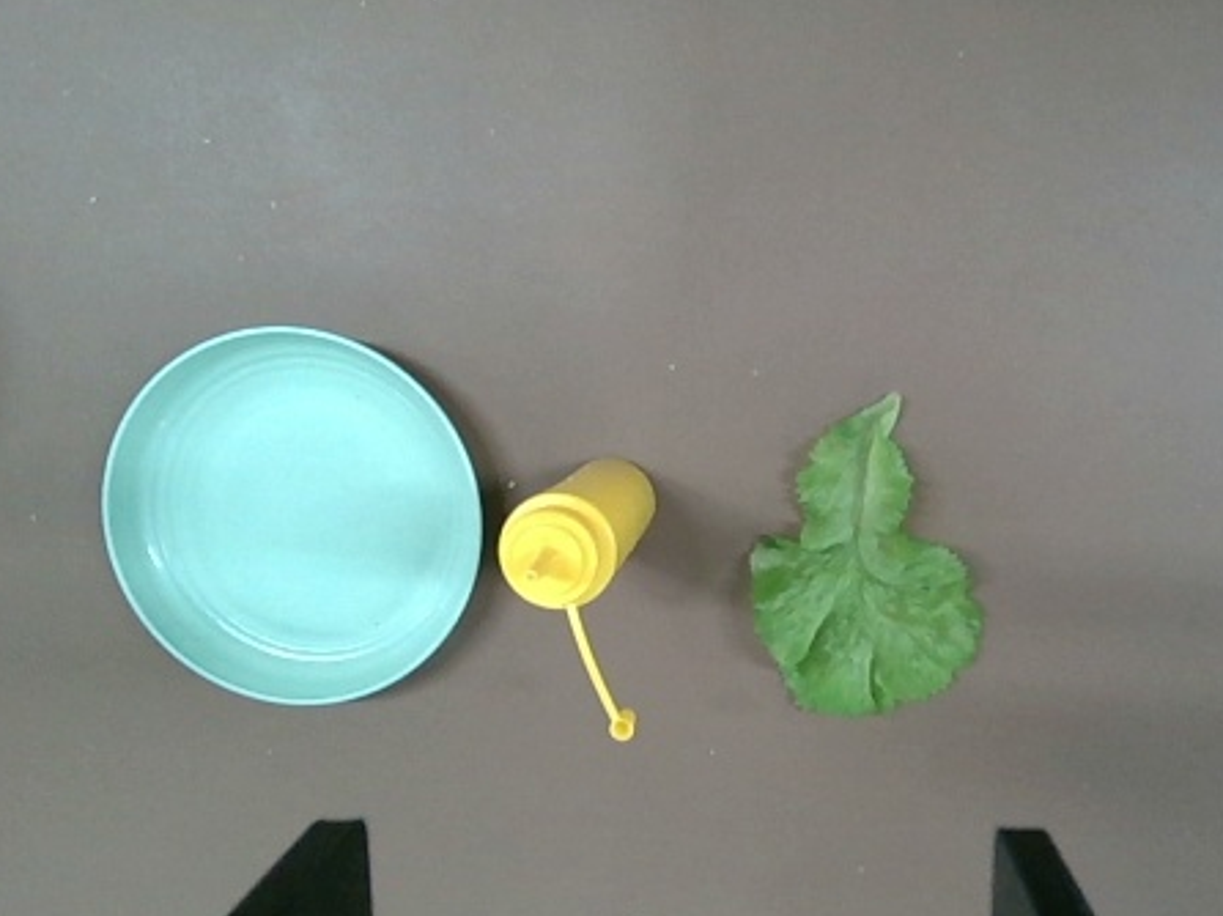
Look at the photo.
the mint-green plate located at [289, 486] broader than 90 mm Yep.
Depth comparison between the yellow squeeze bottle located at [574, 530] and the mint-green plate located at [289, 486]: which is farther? mint-green plate
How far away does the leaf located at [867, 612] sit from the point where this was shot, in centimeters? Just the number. 55.9
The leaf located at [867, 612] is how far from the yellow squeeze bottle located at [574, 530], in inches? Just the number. 7.9
